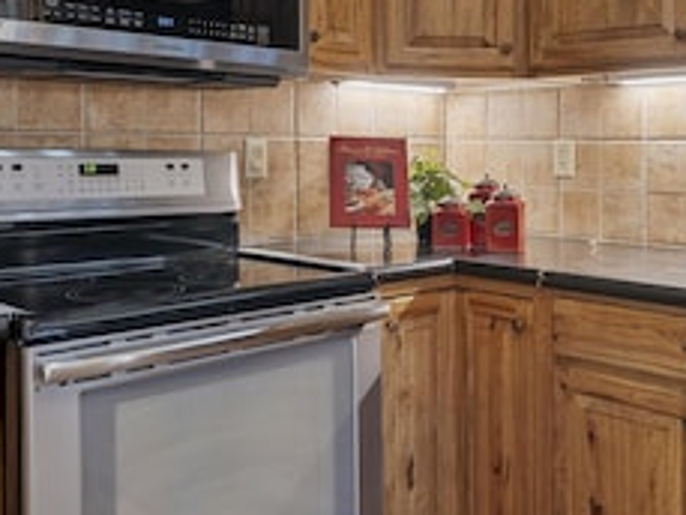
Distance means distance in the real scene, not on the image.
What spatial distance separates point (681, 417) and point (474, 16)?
122 centimetres

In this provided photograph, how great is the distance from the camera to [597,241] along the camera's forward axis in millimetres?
2639

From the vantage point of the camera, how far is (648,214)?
2504 millimetres

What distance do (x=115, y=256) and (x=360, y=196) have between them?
0.63 metres

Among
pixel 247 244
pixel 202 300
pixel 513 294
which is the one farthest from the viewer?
pixel 247 244

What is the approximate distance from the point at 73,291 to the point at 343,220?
765 mm

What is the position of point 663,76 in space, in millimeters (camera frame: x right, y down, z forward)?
(878, -494, 2351)

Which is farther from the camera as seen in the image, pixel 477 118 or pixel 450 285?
pixel 477 118

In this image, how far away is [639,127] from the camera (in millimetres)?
2506

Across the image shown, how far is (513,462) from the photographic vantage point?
2.25 meters

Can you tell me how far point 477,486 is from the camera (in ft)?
7.73

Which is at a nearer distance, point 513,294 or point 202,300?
point 202,300

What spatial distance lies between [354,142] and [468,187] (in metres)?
0.63

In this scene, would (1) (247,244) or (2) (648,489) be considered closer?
(2) (648,489)

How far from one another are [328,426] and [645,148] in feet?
3.95

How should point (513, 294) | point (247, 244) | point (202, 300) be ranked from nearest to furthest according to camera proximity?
point (202, 300)
point (513, 294)
point (247, 244)

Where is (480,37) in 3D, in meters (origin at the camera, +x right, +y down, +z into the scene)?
(0.38, -0.61, 2.44)

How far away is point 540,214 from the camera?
2.82 m

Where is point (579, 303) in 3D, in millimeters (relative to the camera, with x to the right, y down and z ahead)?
(543, 106, 2028)

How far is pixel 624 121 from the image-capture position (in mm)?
2544

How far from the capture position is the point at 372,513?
216cm

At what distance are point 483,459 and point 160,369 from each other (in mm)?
948

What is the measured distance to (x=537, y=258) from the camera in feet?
7.56
